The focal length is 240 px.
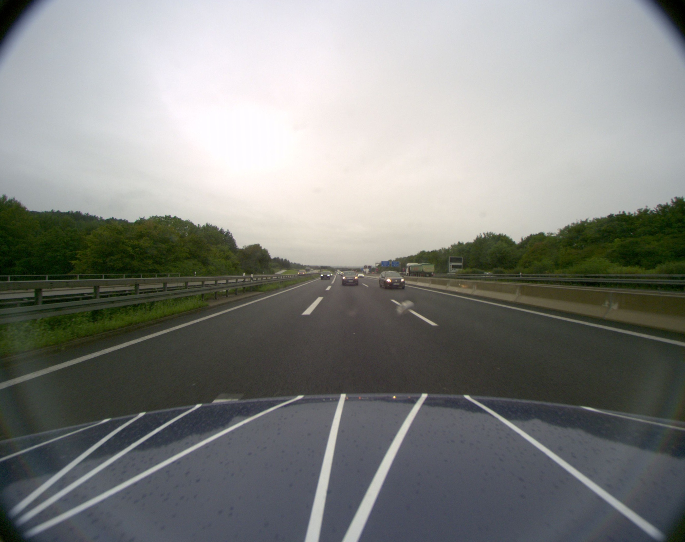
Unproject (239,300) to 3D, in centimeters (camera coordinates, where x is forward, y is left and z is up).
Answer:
(1443, 629, -160)

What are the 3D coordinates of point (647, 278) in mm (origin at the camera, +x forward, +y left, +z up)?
(18688, -23609, -360)

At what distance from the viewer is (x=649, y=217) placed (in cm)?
4079

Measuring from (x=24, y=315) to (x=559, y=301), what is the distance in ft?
48.4

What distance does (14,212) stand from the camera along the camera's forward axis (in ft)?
181

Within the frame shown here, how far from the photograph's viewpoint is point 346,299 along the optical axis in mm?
14317

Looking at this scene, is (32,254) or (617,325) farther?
(32,254)

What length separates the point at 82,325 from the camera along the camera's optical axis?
616 centimetres

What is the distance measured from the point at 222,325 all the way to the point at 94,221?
104591 mm

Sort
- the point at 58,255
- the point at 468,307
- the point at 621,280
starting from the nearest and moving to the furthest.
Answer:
the point at 468,307, the point at 621,280, the point at 58,255

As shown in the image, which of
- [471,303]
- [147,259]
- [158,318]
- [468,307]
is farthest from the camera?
[147,259]

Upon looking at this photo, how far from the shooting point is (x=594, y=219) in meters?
52.5

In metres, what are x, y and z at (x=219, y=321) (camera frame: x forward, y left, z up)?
(8.62, 4.45, -1.71)

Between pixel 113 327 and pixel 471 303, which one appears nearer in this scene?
pixel 113 327

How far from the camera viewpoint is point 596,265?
890 inches

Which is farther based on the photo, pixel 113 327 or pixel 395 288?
pixel 395 288

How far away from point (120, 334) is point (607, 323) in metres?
13.6

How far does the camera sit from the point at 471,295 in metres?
13.8

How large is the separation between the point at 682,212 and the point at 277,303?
201 ft

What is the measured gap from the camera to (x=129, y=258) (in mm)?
30533

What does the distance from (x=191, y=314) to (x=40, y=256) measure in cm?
7680

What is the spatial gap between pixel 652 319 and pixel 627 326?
18.9 inches

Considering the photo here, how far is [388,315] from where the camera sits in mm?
8928
